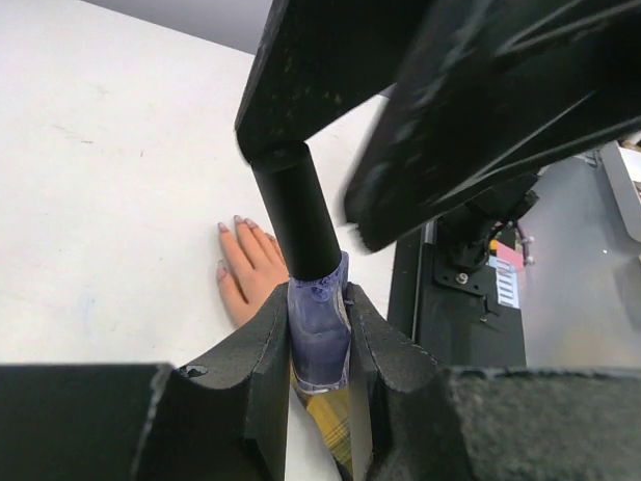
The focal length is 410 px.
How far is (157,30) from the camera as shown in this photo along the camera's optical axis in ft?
2.207

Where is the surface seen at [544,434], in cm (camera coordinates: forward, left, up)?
(3.1, -1.7, -1.5)

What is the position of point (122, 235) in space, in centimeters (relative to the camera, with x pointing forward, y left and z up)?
(44.9, 21.8, 0.6)

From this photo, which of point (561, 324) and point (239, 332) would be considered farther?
point (561, 324)

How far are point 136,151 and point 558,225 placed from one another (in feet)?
1.975

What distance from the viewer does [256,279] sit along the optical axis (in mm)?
418

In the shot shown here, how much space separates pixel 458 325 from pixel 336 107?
0.413 meters

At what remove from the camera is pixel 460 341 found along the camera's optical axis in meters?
0.456

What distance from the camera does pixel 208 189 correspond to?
1.665 ft

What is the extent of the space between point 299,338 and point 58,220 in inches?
17.24

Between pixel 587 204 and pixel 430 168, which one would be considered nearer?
pixel 430 168

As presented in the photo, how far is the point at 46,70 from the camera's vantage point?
0.567 metres

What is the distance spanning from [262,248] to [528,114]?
1.286 feet

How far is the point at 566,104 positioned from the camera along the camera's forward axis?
79 millimetres

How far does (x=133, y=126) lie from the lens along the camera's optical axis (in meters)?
0.541

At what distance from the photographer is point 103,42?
0.626 m

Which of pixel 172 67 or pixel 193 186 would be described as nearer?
pixel 193 186

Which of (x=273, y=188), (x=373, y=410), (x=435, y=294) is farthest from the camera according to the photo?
(x=435, y=294)

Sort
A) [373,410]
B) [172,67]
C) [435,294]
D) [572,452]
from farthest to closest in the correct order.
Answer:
[172,67]
[435,294]
[373,410]
[572,452]

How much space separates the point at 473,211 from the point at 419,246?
0.083 m

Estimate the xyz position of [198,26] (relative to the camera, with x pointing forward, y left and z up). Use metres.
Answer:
(0.721, 0.215, 0.378)

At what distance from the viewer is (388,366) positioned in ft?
0.251

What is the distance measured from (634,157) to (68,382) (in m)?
0.874
